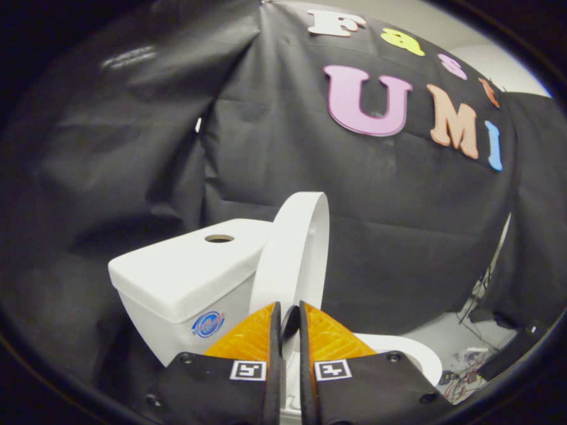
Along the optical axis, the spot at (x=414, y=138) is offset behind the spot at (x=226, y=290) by 0.354 m.
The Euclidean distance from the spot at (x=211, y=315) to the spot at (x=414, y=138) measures 0.746 m.
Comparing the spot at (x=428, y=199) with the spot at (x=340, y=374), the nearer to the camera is the spot at (x=340, y=374).
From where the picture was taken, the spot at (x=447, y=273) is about 0.634 m away.
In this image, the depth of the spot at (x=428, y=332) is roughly 0.699 m.
